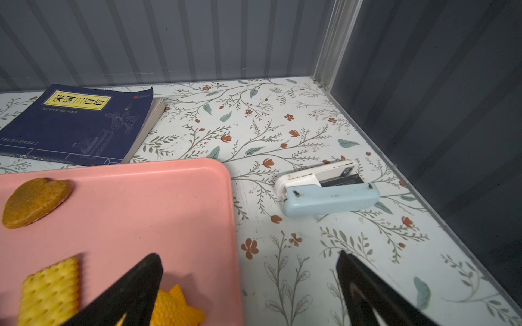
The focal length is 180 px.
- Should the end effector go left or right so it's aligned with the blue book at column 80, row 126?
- Left.
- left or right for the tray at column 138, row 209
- Left.
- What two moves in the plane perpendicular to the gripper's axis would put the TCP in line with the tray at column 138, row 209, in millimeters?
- Left by 118 millimeters, down by 38 millimeters.
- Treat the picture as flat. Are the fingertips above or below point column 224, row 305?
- Above.
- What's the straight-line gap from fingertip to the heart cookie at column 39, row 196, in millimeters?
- 227 millimeters.
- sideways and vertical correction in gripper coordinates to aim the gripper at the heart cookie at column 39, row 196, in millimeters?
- Left by 211 millimeters, down by 21 millimeters.
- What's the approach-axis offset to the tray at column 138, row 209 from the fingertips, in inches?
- 3.3 inches.
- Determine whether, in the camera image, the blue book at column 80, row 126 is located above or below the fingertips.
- Above.
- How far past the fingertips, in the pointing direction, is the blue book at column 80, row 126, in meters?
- 0.180 meters.
